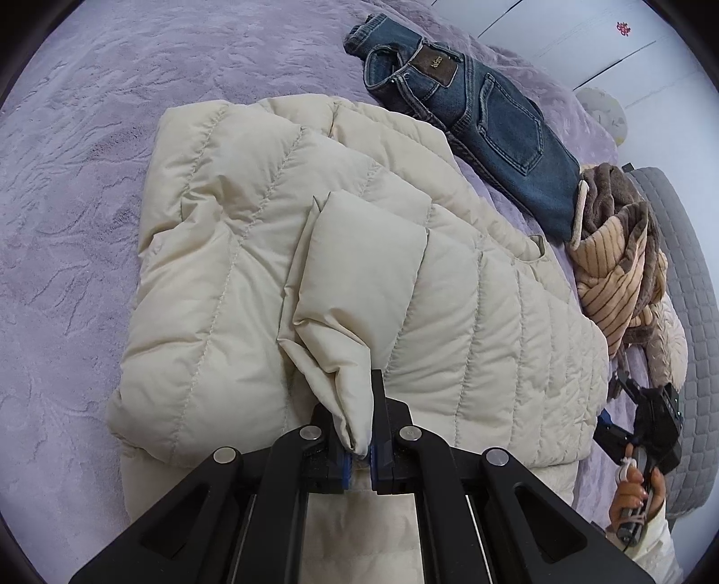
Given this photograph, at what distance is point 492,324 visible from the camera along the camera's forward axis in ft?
0.444

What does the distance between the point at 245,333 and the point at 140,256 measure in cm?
5.7

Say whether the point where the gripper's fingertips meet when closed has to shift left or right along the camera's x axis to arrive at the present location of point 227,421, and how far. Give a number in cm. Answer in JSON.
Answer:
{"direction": "left", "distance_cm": 4.7}

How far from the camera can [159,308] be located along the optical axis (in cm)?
8.1

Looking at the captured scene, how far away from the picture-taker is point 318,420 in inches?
3.42

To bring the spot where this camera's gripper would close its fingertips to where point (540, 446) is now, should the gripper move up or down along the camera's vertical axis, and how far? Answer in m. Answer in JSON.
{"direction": "down", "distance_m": 0.068}

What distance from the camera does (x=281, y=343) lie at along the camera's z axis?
0.101m

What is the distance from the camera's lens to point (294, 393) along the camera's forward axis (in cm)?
9.9

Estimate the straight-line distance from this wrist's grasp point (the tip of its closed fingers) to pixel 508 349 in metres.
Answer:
0.083

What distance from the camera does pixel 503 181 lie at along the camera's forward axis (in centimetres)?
27.7

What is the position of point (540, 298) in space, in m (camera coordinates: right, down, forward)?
(0.132, -0.006, 0.174)

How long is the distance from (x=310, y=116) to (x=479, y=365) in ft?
0.542

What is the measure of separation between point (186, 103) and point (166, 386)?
183 millimetres

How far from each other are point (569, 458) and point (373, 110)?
347 mm

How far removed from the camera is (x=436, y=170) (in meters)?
0.165

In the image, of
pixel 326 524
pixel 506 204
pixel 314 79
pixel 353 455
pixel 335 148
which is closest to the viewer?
pixel 353 455

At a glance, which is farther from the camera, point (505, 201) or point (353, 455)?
point (505, 201)

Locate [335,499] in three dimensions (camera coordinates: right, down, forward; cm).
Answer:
(-1.2, 8.6, 10.1)

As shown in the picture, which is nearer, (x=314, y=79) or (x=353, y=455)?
(x=353, y=455)

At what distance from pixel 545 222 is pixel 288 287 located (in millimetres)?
382

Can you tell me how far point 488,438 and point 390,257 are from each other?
4.25 inches

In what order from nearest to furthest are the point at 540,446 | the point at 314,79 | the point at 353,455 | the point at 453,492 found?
the point at 453,492, the point at 353,455, the point at 540,446, the point at 314,79

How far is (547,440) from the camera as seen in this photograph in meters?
0.158

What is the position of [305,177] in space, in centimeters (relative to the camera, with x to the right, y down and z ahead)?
(-2.5, -5.7, 11.1)

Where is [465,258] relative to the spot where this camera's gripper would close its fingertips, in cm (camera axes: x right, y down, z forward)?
(5.5, -6.0, 0.7)

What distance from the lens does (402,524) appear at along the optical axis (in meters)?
0.108

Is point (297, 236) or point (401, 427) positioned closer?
point (401, 427)
